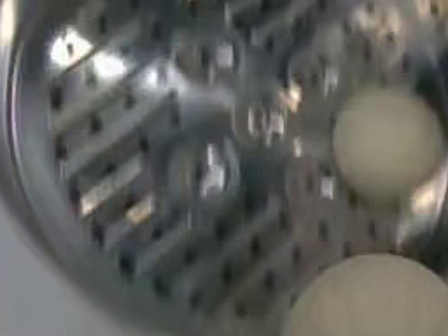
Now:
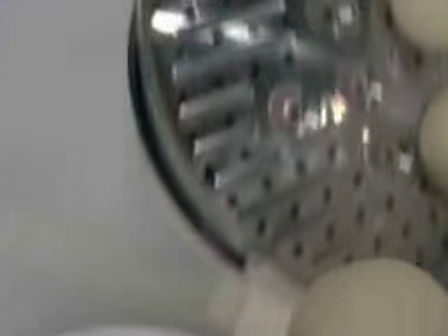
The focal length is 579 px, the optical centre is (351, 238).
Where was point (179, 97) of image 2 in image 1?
[73, 195]
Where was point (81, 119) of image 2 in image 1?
[2, 227]
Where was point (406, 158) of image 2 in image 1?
[328, 179]
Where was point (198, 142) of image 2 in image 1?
[107, 235]
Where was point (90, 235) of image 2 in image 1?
out of view
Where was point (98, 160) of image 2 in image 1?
[32, 261]
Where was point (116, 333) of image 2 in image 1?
out of view
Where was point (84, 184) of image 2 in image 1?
[25, 290]
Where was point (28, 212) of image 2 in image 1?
out of view
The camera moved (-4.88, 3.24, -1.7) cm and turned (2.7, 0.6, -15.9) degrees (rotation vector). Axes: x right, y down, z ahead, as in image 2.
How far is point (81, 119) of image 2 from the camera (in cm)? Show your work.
Same point in image 1: (2, 227)
Lens distortion: small
Without the rotation = (2, 227) rotated by (-2.7, -0.6, 15.9) degrees = (8, 158)
Parallax in x = 8 - 81 = -73 px
Pixels from centre = 8 - 351 = -343 px
Depth = (focal length × move right - pixels from centre × move ahead) / parallax = (579 × (-4.88) - (-343) × (-1.7)) / (-73) = (-2825.52 - 583.1) / (-73) = -3408.62 / (-73) = 46.7 cm
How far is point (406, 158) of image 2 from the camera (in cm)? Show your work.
Same point in image 1: (328, 179)
Lens distortion: small
Without the rotation = (328, 179) rotated by (-2.7, -0.6, 15.9) degrees = (335, 201)
Parallax in x = 335 - 406 = -71 px
Pixels from centre = 335 - 351 = -16 px
Depth = (focal length × move right - pixels from centre × move ahead) / parallax = (579 × (-4.88) - (-16) × (-1.7)) / (-71) = (-2825.52 - 27.2) / (-71) = -2852.72 / (-71) = 40.2 cm
